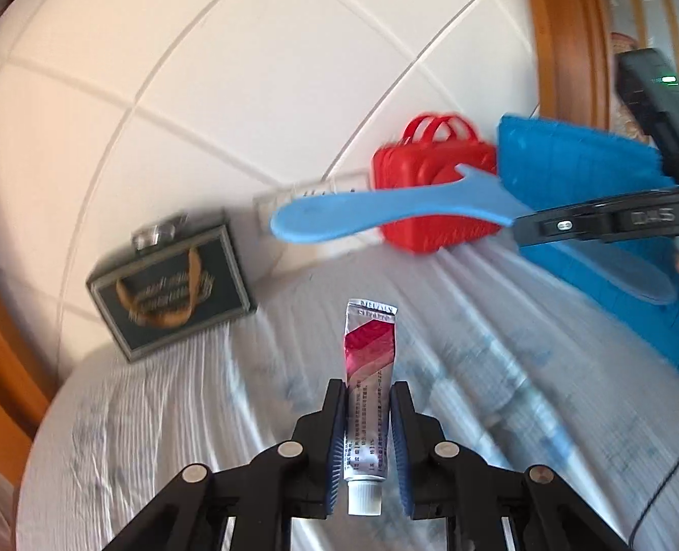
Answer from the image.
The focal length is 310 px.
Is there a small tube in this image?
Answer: Yes.
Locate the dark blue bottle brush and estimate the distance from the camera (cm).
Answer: Not in frame.
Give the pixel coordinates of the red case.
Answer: (417, 164)
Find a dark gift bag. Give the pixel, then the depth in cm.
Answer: (168, 292), 46.8 centimetres
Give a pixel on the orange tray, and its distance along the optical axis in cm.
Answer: Not visible.
